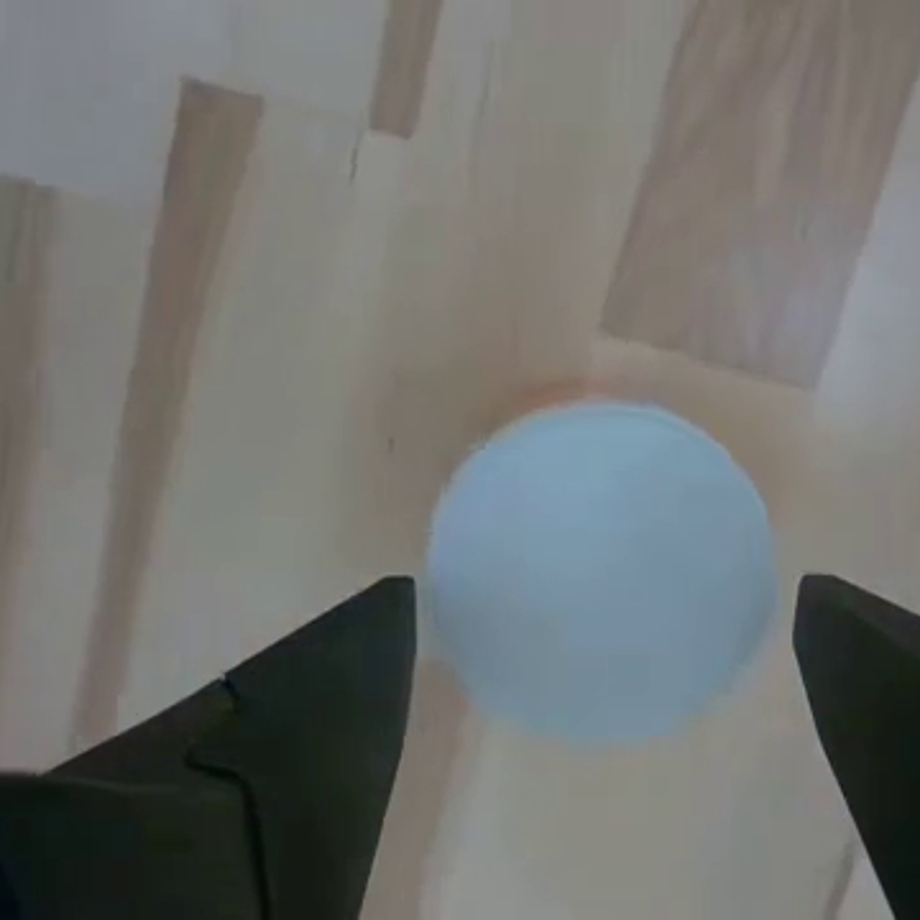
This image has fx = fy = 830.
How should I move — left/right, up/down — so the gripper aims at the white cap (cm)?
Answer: Left by 0.2 cm; up by 0.6 cm
